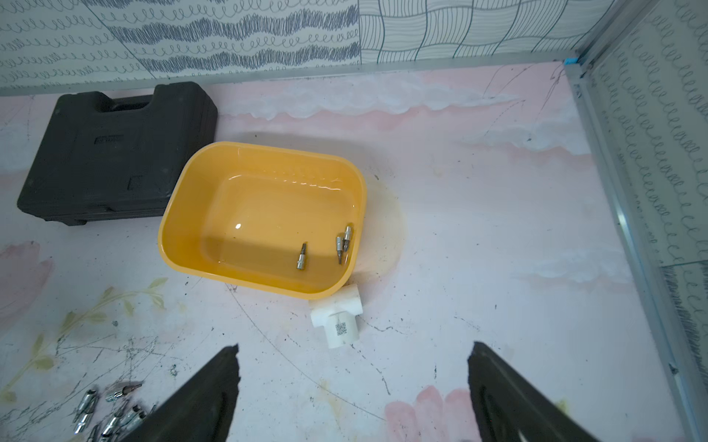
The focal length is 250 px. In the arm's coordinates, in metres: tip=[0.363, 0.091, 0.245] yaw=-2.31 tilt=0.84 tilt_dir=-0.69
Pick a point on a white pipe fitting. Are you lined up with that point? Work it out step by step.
White pipe fitting: pixel (336, 318)
Spot straight below the gripper: (363, 332)
Offset right in the image: about -0.029 m
Offset up in the image: about 0.015 m
Image right, in the arm's axes = (cos(yaw), sin(yaw)) = (cos(-2.31), sin(-2.31)) = (-0.674, -0.739)
Image up, in the arm's axes = (-sin(yaw), cos(yaw)) = (0.739, -0.674)
Move = offset right * image right + offset up * image up = -0.029 * (-0.674, -0.739) + 0.015 * (0.739, -0.674) = (0.031, 0.011) m
Target = tip + move = (0.363, 0.091) + (0.031, 0.011) = (0.394, 0.102) m
Length of the move = sqrt(0.031^2 + 0.011^2) = 0.033 m
Lined up (within 0.02 m)? 0.033 >= 0.02, so no
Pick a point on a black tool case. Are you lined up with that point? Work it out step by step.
Black tool case: pixel (107, 153)
Spot straight below the gripper: (363, 332)
Offset right in the image: about -0.351 m
Offset up in the image: about 0.213 m
Image right, in the arm's axes = (cos(yaw), sin(yaw)) = (cos(-2.31), sin(-2.31)) = (-0.674, -0.739)
Image up, in the arm's axes = (-sin(yaw), cos(yaw)) = (0.739, -0.674)
Move = offset right * image right + offset up * image up = -0.351 * (-0.674, -0.739) + 0.213 * (0.739, -0.674) = (0.394, 0.116) m
Target = tip + move = (0.363, 0.091) + (0.394, 0.116) = (0.757, 0.207) m
Length of the move = sqrt(0.394^2 + 0.116^2) = 0.411 m
Lined up (within 0.02 m)? 0.411 >= 0.02, so no
